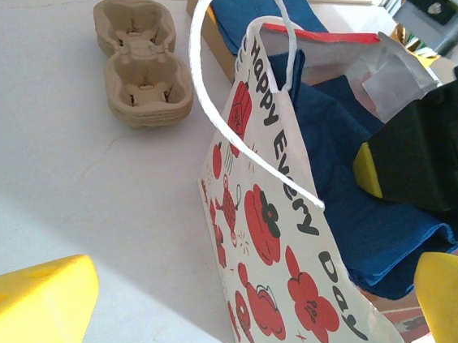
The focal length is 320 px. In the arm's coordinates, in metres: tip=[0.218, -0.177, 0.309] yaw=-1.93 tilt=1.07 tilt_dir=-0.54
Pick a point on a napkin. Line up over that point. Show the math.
Napkin: pixel (355, 201)
Where the gripper would land: (167, 337)
Gap right in the picture ~ 0.086 m
Gap up in the picture ~ 0.061 m
Picture right, in the arm's axes = (cos(yaw), sin(yaw)) = (cos(-1.93), sin(-1.93)) = (-0.352, -0.936)
Picture up, in the arm's axes = (-sin(yaw), cos(yaw)) = (0.936, -0.352)
Move = gap right * picture right + gap up * picture up = 0.086 * (-0.352, -0.936) + 0.061 * (0.936, -0.352) = (0.027, -0.102) m
New position = tip + move = (0.218, -0.177) + (0.027, -0.102) = (0.245, -0.279) m
Distance to move = sqrt(0.027**2 + (-0.102)**2) = 0.106 m
Lined up before moving (within 0.02 m)? 0.106 >= 0.02, so no
